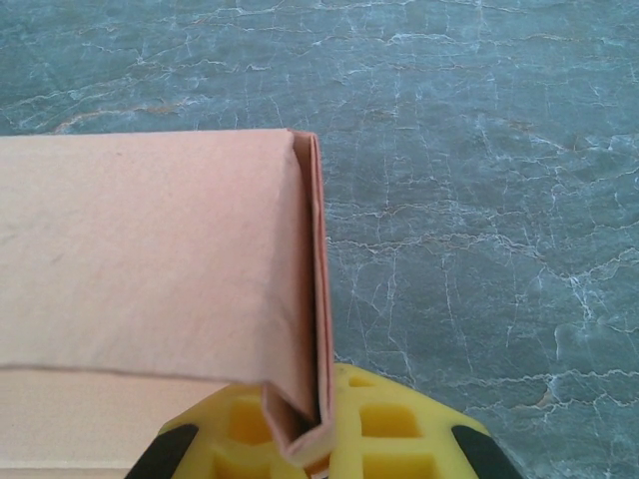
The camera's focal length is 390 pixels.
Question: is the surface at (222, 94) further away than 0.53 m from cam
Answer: Nope

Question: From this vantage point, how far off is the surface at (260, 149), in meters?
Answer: 0.08 m

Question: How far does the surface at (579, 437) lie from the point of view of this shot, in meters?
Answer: 0.14 m

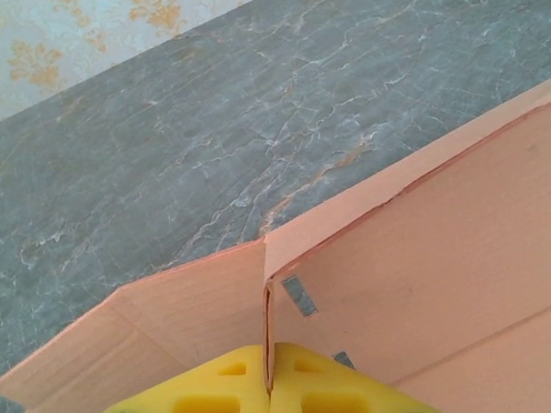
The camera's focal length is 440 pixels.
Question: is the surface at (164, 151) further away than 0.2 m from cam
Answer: Yep

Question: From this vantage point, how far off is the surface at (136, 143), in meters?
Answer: 0.34 m

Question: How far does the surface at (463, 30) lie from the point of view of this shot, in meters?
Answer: 0.28 m

